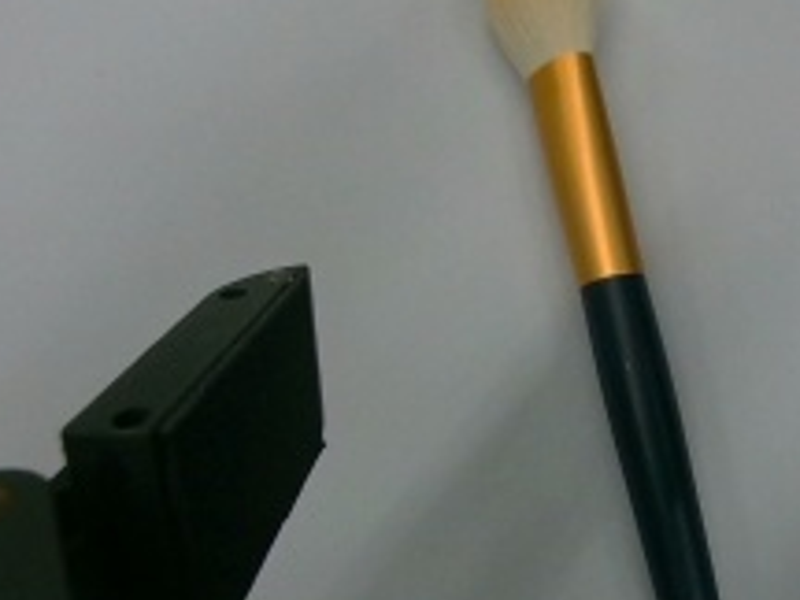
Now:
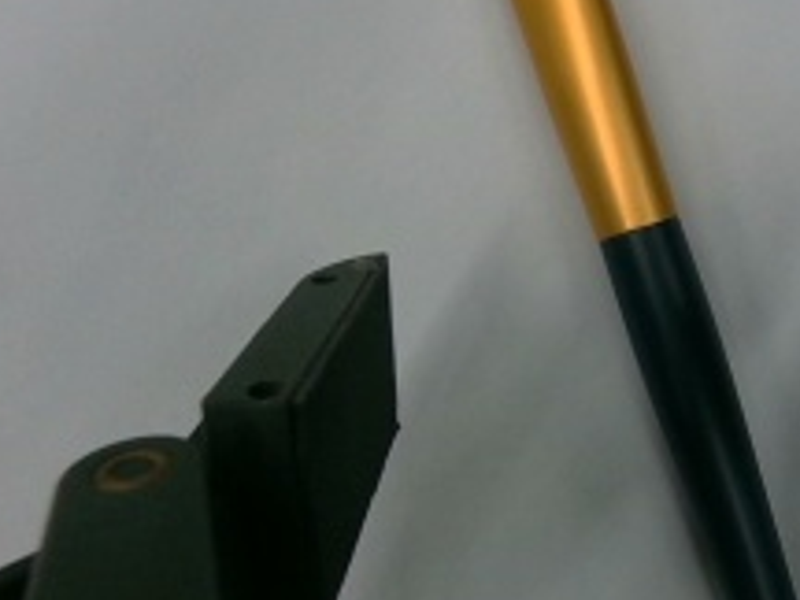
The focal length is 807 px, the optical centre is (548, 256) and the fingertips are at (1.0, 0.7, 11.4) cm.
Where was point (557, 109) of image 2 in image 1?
[558, 187]
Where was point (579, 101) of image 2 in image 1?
[576, 184]
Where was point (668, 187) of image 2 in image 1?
[638, 251]
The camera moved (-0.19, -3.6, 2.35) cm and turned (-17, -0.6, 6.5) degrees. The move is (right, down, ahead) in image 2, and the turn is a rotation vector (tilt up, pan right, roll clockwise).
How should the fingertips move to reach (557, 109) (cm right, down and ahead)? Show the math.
Match in image 1: (558, 187)
Lens distortion: small
Without the rotation = (558, 187) rotated by (17, 0.6, -6.5) degrees = (545, -69)
Shift in y = -69 − 109 = -178 px
Pixels from centre = -69 − 256 = -325 px
Depth = (focal length × move down − pixels from centre × move ahead) ÷ shift = (807 × (-3.6) − (-325) × 2.35) ÷ (-178) = (-2905.2 − (-763.75)) ÷ (-178) = -2141.45 ÷ (-178) = 12.0 cm
Right of the camera = (x − centre x) × depth ÷ focal length = (557 − 548) × 12.0 ÷ 807 = 0.1 cm
Down from the camera = (y − centre y) × depth ÷ focal length = (109 − 256) × 12.0 ÷ 807 = -2.2 cm
Offset = (right, down, depth) − fingertips = (0.1, -2.2, 12.0) − (1.0, 0.7, 11.4) = (-0.9, -2.9, 0.6) cm
Between the fingers? no
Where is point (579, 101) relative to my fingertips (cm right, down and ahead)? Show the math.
Match in image 1: (576, 184)
Lens distortion: small
Without the rotation = (576, 184) rotated by (17, 0.6, -6.5) degrees = (564, -75)
Shift in y = -75 − 101 = -176 px
Pixels from centre = -75 − 256 = -331 px
Depth = (focal length × move down − pixels from centre × move ahead) ÷ shift = (807 × (-3.6) − (-331) × 2.35) ÷ (-176) = (-2905.2 − (-777.85)) ÷ (-176) = -2127.35 ÷ (-176) = 12.1 cm
Right of the camera = (x − centre x) × depth ÷ focal length = (579 − 548) × 12.1 ÷ 807 = 0.5 cm
Down from the camera = (y − centre y) × depth ÷ focal length = (101 − 256) × 12.1 ÷ 807 = -2.3 cm
Offset = (right, down, depth) − fingertips = (0.5, -2.3, 12.1) − (1.0, 0.7, 11.4) = (-0.5, -3.0, 0.7) cm
Between the fingers? no
